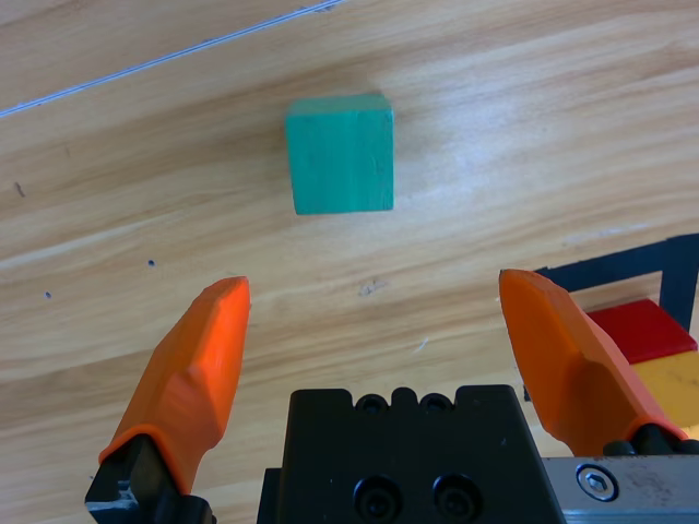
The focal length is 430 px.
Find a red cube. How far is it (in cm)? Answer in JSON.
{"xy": [644, 330], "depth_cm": 23.1}
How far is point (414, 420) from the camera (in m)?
0.074
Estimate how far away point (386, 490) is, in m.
0.064
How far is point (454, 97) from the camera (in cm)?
19.3
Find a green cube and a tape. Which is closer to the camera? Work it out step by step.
Green cube: pixel (339, 155), depth ≈ 16.4 cm
Tape: pixel (640, 268), depth ≈ 23.8 cm
Compare the depths: 16.4 < 23.8
Answer: green cube
